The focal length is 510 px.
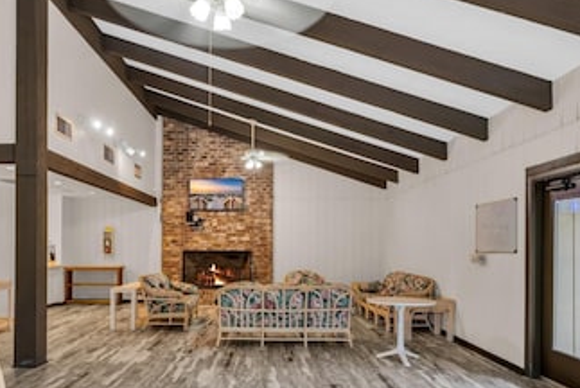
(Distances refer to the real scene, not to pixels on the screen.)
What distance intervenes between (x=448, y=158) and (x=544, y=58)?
297 centimetres

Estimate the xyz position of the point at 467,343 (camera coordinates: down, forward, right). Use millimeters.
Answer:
(1899, 6438, 2205)

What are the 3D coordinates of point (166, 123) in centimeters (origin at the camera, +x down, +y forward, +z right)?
(-154, 1108, -277)

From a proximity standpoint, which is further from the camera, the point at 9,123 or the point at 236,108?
the point at 236,108

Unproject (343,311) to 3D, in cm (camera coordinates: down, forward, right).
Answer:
(146, 619, 64)

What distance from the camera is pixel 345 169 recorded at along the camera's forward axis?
10561 mm

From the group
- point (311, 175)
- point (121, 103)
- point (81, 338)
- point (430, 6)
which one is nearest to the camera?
point (430, 6)

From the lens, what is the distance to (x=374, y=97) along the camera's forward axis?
6054 mm

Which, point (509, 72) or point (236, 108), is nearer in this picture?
point (509, 72)

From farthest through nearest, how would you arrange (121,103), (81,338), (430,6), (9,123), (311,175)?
1. (311,175)
2. (121,103)
3. (81,338)
4. (9,123)
5. (430,6)

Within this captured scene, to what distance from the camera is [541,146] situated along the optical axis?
16.5ft

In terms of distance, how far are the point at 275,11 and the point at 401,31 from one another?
3.73 feet

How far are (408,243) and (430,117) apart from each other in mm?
3536

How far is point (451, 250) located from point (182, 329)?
3992 millimetres

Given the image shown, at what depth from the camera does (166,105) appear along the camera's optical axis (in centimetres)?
1036

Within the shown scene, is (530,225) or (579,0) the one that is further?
(530,225)

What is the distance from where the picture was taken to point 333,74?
5.97m

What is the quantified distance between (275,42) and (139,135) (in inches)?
188

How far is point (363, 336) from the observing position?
22.8 feet

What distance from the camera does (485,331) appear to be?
19.7 ft

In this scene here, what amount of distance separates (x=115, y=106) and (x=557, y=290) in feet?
21.7

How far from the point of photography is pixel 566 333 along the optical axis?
186 inches

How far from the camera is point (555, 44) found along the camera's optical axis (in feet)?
14.0
